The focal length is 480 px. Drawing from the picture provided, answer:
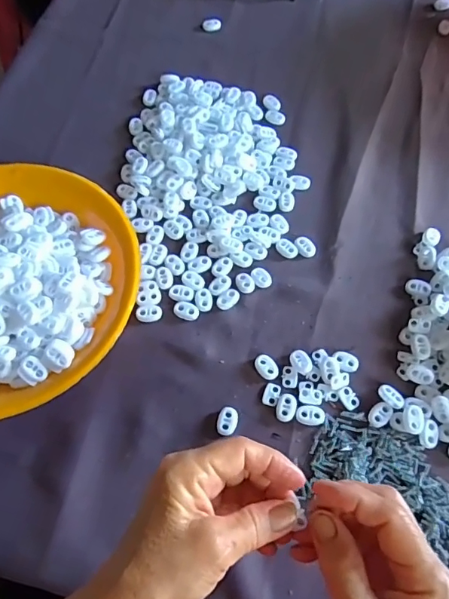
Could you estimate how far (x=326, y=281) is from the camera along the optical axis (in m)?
0.443

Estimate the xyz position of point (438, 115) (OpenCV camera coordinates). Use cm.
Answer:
(24.3, -20.8, 54.9)

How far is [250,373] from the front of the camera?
0.402 meters

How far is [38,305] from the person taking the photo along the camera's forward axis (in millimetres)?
381

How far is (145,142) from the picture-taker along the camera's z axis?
0.520m

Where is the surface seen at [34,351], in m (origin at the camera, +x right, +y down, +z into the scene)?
(-0.150, 0.041, 0.376)

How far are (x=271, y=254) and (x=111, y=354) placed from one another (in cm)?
17.4

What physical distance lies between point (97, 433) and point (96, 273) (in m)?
0.136

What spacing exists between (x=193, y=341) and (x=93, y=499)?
147 millimetres

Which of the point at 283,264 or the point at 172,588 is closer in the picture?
the point at 172,588

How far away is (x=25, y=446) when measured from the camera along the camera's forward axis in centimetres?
37.7

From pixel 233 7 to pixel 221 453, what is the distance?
613 millimetres

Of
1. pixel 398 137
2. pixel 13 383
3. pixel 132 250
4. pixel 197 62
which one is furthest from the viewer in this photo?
pixel 197 62

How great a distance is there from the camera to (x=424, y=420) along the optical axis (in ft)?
1.229

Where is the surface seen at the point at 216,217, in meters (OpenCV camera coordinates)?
(-0.008, -0.080, 0.473)

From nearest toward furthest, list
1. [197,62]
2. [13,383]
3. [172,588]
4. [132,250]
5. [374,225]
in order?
[172,588] < [13,383] < [132,250] < [374,225] < [197,62]

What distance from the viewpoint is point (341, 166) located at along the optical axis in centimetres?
50.9

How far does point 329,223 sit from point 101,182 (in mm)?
236

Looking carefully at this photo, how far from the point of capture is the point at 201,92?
21.69 inches

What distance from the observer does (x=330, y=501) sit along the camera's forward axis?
25.4 cm

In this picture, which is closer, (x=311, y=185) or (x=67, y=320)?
(x=67, y=320)

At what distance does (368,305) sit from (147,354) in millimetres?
201

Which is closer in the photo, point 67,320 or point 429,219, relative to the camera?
point 67,320
